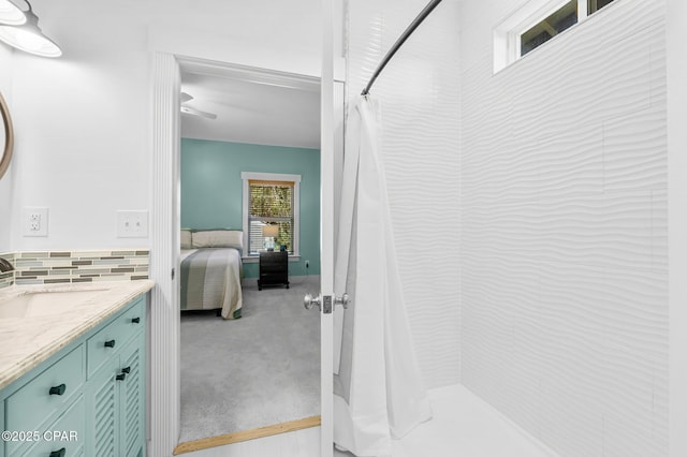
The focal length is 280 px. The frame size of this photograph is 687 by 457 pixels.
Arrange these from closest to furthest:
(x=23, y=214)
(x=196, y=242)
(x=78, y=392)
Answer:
(x=78, y=392) → (x=23, y=214) → (x=196, y=242)

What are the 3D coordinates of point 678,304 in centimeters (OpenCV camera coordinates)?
(84, 19, 71)

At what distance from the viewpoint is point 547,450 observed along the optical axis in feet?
4.34

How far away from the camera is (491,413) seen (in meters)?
1.62

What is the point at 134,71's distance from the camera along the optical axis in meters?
1.41

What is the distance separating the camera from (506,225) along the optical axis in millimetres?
1568

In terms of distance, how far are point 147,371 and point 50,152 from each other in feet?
3.77

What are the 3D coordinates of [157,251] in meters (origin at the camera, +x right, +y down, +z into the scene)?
(-0.93, 0.12, 1.43)

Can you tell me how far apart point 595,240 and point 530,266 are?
31 centimetres

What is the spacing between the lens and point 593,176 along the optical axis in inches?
46.0

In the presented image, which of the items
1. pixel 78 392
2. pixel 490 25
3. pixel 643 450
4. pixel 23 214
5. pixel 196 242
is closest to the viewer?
pixel 78 392

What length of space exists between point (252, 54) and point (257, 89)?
174 cm

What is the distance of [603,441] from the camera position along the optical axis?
3.67 ft

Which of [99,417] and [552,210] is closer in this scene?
[99,417]

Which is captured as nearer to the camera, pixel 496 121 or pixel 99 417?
pixel 99 417

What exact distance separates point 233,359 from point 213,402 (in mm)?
621

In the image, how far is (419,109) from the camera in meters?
1.80

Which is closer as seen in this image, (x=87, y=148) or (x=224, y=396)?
(x=87, y=148)

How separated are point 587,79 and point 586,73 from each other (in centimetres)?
3

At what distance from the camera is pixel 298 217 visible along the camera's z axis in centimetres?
575

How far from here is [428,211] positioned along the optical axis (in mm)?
1818

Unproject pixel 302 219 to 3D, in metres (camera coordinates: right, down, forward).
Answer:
(-0.84, -0.19, 5.77)

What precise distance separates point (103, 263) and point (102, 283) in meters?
0.10
